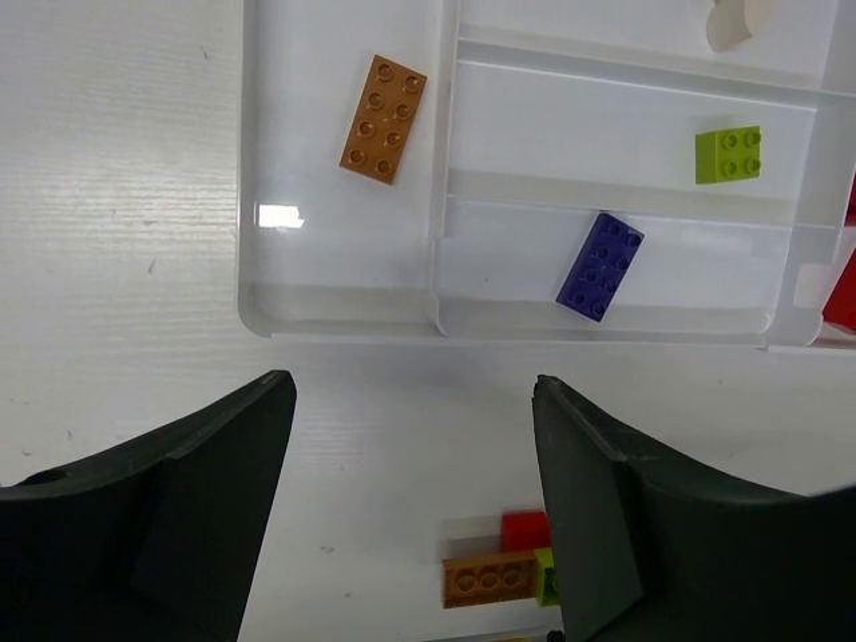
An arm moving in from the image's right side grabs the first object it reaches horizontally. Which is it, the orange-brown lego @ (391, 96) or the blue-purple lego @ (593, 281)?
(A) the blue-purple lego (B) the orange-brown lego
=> (A)
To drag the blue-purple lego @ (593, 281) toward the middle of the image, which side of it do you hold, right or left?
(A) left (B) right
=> (A)
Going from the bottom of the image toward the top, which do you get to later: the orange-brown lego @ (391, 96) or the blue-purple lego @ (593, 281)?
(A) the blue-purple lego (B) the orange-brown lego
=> (B)
